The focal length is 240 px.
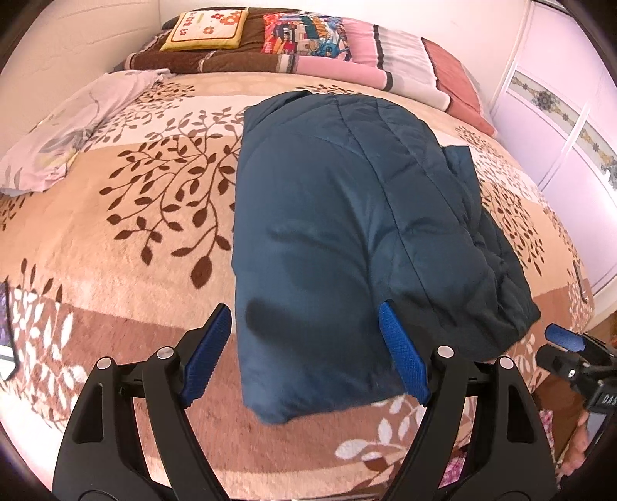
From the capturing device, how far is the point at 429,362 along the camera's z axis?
0.067m

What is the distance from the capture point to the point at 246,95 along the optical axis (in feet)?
1.697

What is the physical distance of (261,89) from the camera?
1.826 feet

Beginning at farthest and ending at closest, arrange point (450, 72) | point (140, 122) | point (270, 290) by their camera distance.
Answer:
point (450, 72) → point (140, 122) → point (270, 290)

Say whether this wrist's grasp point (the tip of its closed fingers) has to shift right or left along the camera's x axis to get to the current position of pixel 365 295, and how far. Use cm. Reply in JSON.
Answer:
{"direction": "right", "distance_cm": 3.4}

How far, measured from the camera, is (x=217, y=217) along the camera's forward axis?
26.6cm

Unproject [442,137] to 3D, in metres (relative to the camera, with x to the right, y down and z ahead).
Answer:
(0.432, -0.344, 0.588)

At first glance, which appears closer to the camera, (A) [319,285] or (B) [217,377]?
(A) [319,285]

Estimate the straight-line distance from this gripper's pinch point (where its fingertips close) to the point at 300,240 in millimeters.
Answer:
39

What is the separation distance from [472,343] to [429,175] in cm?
12.2

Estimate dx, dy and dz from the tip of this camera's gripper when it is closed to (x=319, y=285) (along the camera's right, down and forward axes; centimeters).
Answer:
(0.8, -1.4, -0.6)

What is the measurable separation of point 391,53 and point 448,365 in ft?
4.339

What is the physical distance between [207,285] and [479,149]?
0.944 meters

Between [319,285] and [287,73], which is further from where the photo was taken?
[287,73]

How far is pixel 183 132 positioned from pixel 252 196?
335 millimetres

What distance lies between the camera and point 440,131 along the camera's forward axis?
61.6 cm

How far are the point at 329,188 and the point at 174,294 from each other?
0.175m

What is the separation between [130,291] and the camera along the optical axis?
0.191 metres

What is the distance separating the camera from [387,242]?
0.133m

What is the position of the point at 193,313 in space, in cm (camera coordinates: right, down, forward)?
(-10.4, 6.2, 19.7)

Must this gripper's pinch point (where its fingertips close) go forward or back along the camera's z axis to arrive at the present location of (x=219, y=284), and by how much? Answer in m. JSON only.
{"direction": "forward", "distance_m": 0.089}

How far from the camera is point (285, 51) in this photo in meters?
0.702

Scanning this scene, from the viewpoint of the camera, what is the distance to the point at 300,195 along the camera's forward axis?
0.148 metres

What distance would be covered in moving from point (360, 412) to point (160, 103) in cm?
75.6

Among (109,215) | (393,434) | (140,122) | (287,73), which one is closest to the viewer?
(393,434)

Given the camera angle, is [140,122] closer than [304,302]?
No

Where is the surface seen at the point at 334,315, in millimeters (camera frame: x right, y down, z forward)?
(16, 35, 117)
